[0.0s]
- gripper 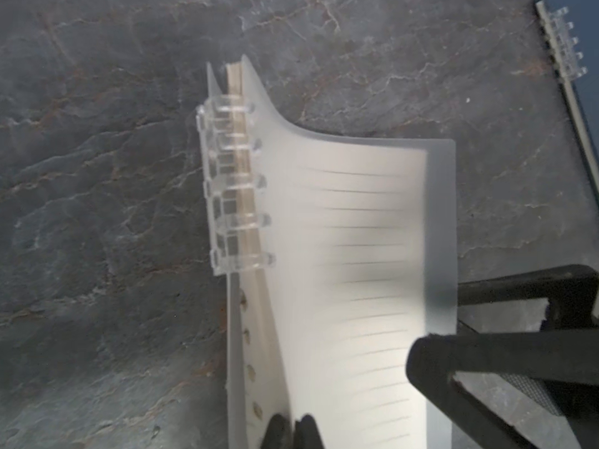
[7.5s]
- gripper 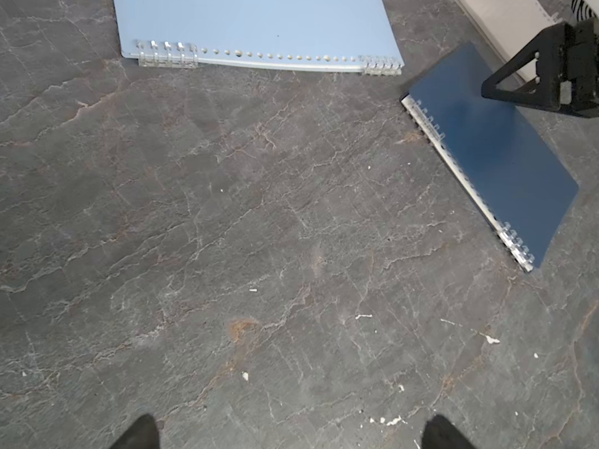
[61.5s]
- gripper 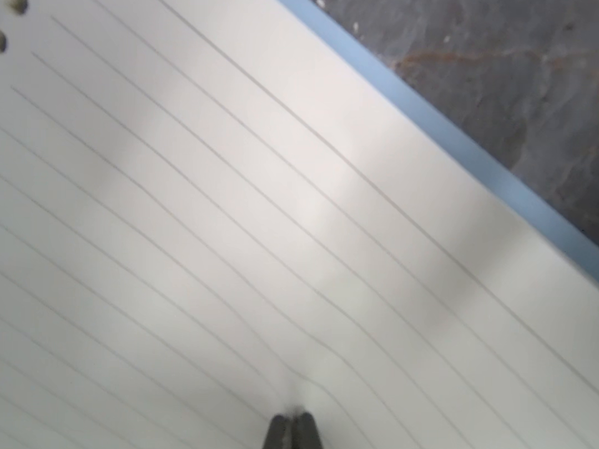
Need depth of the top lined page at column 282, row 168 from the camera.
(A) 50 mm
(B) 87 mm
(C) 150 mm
B

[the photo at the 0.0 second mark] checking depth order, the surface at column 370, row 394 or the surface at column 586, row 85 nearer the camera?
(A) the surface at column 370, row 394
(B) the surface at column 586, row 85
A

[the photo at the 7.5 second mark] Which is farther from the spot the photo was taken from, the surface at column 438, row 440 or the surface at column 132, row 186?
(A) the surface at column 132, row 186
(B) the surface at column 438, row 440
A

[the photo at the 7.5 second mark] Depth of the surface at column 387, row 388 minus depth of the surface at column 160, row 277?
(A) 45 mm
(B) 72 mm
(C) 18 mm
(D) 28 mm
A

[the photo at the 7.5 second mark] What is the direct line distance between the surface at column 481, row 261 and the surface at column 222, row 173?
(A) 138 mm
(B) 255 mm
B

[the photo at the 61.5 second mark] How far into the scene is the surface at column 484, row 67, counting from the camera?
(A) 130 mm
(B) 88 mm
B

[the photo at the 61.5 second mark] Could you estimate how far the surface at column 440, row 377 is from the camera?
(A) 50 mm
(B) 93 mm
B

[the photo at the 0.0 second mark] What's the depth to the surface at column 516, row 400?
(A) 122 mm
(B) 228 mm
B

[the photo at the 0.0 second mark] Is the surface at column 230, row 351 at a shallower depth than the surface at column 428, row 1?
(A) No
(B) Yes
B

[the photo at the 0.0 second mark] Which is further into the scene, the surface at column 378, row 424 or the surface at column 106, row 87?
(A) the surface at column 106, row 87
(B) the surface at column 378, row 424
B

